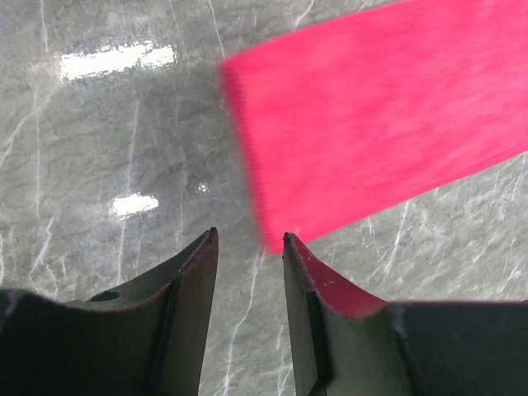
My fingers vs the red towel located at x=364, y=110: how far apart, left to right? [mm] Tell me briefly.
Maybe 80 mm right.
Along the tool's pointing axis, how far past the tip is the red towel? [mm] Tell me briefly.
124 mm forward.
